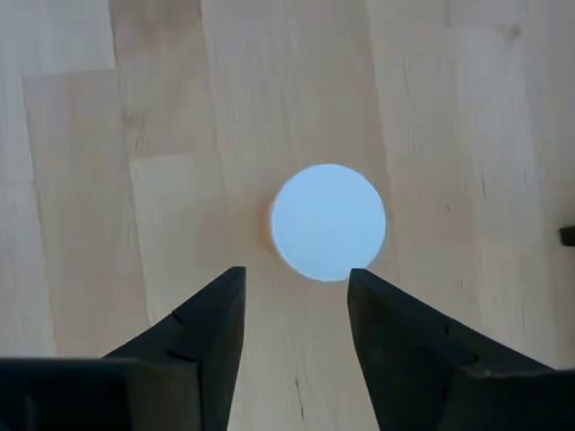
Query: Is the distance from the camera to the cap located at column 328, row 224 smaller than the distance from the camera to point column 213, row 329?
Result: No.
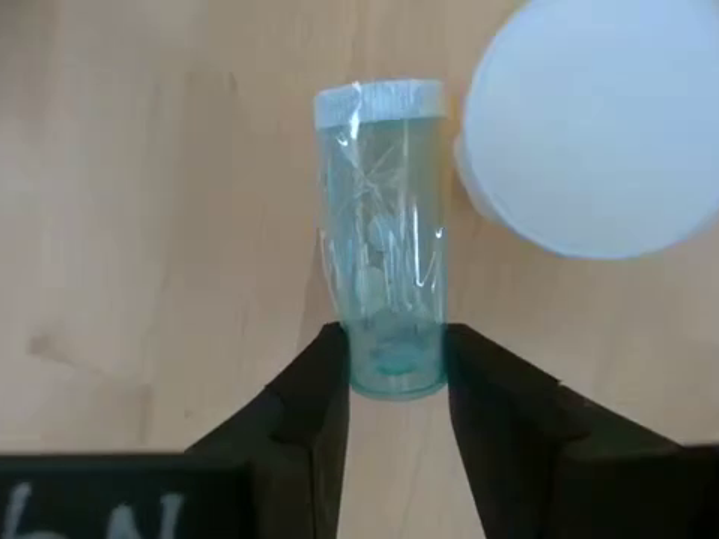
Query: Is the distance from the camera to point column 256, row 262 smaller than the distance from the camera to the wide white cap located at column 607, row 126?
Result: No.
